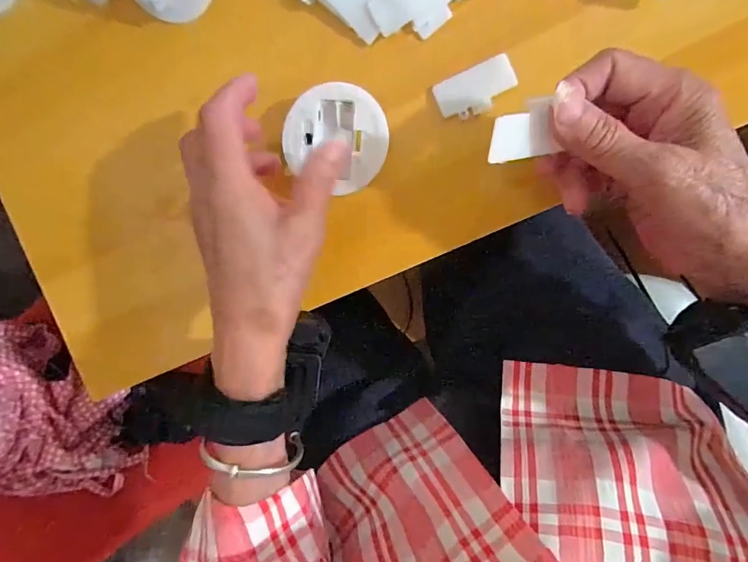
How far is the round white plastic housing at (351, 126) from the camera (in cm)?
27.7
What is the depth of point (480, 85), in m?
0.26
